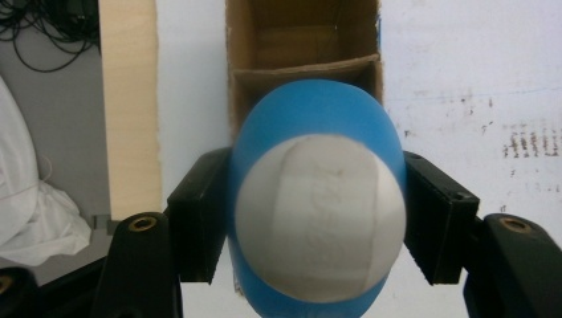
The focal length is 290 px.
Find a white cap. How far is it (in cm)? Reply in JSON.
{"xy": [321, 210], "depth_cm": 6.7}
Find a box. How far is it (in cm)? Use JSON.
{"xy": [297, 39], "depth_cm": 34.3}
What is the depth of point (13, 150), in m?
1.034
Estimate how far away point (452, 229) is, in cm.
7.4
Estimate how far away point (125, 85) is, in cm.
38.0
